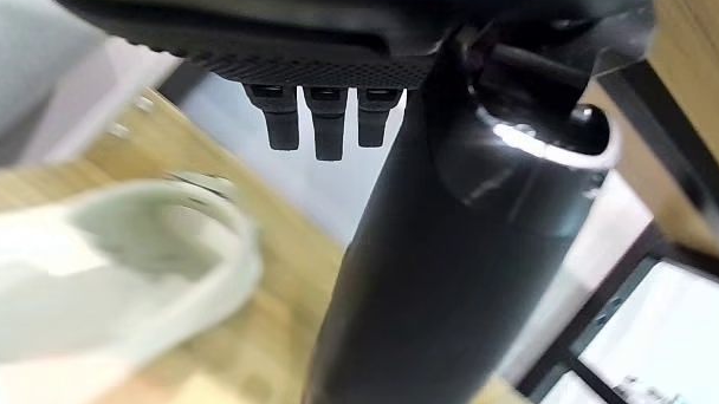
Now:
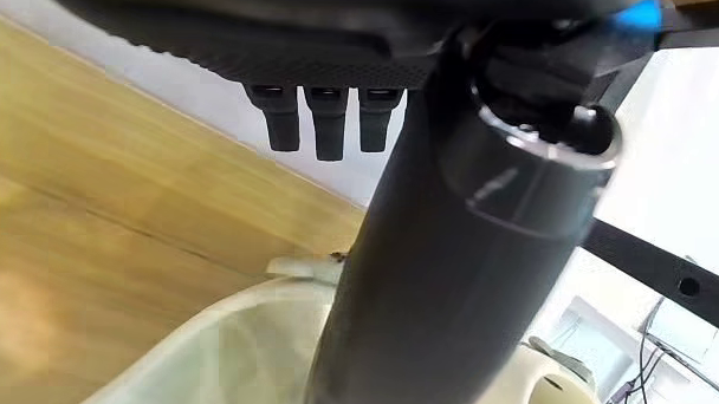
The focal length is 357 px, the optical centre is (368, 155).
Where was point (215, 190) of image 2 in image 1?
hidden
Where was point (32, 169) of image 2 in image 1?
[310, 299]
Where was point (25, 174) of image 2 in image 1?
[306, 301]
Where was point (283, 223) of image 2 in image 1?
hidden
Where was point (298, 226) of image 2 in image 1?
hidden
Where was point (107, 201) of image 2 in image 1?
hidden
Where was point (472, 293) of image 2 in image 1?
on the gripper
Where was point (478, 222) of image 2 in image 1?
on the gripper
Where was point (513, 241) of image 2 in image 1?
on the gripper
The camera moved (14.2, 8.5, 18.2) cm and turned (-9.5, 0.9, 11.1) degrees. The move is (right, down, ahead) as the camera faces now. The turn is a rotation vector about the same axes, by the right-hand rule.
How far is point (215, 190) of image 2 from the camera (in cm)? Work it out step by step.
Same point in image 1: hidden, so can't triangulate
Depth by eye ~ 22.7 cm
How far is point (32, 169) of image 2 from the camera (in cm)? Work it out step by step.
Same point in image 1: (310, 299)
Lens distortion: small
Corrected for the turn = (310, 299) rotated by (9.5, -0.9, -11.1) degrees = (329, 243)
Disparity in x = 329 - 32 = 297 px
Pixels from centre = 329 - 368 = -39 px
Depth = (focal length * move right - pixels from centre * move ahead) / disparity = (357 * 14.2 - (-39) * 18.2) / 297 = (5069.4 - (-709.8)) / 297 = 5779.2 / 297 = 19.5 cm
